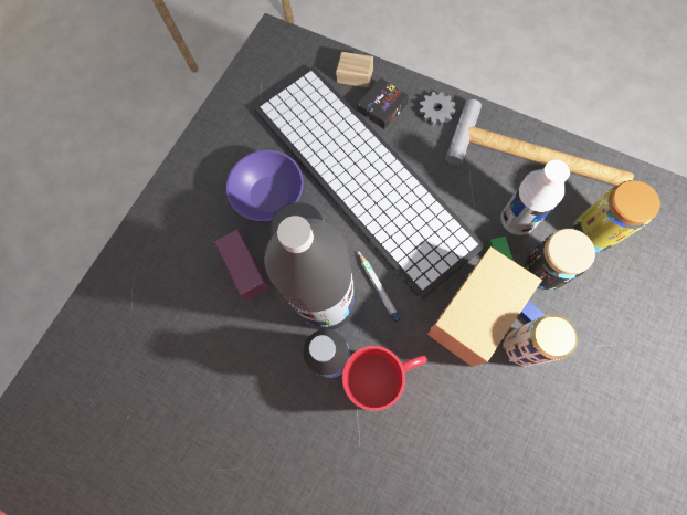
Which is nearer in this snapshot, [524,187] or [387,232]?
[524,187]

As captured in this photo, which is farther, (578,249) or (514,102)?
(514,102)

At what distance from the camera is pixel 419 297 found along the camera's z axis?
69.7 cm

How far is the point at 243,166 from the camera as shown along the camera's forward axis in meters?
0.753

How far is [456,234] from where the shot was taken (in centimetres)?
71.2

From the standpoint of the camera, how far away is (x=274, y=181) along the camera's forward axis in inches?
30.35

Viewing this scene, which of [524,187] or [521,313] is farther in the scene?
[521,313]

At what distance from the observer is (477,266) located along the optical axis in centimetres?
61.7

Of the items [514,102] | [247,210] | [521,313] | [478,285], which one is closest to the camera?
[478,285]

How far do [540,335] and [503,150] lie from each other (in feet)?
1.096

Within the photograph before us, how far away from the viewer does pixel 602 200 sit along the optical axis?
2.053 ft

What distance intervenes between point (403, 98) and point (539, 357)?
0.461m

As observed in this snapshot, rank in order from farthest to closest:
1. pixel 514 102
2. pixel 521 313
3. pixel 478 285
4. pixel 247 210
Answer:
pixel 514 102, pixel 247 210, pixel 521 313, pixel 478 285

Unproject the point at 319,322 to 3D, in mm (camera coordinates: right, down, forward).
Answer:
(-32, 86, 622)

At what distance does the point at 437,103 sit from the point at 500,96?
873mm

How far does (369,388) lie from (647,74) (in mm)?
1506

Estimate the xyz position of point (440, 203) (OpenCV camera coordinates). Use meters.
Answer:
(0.151, -0.084, 0.732)

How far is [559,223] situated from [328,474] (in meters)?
0.505

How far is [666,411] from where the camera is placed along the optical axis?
639mm

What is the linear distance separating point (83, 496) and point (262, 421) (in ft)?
0.872

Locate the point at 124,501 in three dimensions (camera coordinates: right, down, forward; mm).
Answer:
(-303, 336, 647)

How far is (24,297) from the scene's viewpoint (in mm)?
1430

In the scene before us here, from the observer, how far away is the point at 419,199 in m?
0.736
